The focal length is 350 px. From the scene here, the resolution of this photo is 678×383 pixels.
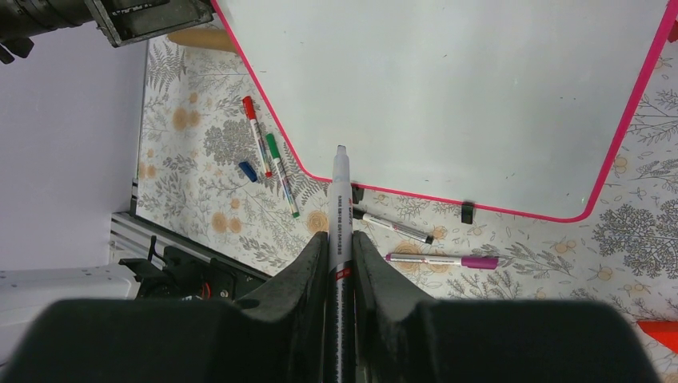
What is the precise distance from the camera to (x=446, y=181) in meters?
0.389

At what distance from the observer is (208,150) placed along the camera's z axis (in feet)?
2.094

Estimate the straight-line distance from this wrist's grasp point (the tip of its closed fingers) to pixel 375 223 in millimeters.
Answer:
336

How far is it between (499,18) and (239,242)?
1.706ft

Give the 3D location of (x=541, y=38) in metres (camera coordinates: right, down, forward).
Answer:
(0.135, -0.107, 0.232)

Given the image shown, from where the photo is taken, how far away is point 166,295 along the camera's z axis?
57.4 centimetres

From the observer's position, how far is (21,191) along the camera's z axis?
655mm

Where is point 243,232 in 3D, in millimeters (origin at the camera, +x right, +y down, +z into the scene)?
(-174, 66, 611)

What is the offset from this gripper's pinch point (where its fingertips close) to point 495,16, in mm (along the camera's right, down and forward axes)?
(105, -141, 84)

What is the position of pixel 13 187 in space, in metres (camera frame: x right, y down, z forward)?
(-0.616, -0.016, 0.642)

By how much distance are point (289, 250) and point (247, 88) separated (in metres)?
0.280

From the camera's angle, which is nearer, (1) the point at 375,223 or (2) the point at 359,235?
(2) the point at 359,235

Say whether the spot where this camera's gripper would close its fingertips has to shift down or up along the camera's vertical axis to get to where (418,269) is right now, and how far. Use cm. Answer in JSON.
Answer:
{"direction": "down", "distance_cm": 8.1}

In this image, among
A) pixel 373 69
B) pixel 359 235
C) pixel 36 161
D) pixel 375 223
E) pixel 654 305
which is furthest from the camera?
pixel 36 161

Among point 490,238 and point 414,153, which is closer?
point 414,153

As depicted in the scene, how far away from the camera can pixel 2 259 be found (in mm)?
655

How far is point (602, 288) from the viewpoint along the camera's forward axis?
36.6 centimetres

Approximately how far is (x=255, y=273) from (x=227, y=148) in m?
0.227

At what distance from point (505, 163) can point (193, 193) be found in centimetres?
55.6

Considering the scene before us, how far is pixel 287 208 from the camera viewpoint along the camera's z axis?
56.0 centimetres

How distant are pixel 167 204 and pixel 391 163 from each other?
0.518m

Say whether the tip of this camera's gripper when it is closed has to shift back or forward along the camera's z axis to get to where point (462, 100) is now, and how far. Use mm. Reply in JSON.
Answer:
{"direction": "forward", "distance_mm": 146}

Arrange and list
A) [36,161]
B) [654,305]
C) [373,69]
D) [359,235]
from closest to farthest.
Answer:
1. [359,235]
2. [373,69]
3. [654,305]
4. [36,161]

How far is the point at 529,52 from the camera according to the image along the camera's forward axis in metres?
0.242

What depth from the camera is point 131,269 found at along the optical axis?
546 mm

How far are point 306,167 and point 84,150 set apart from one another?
21.95 inches
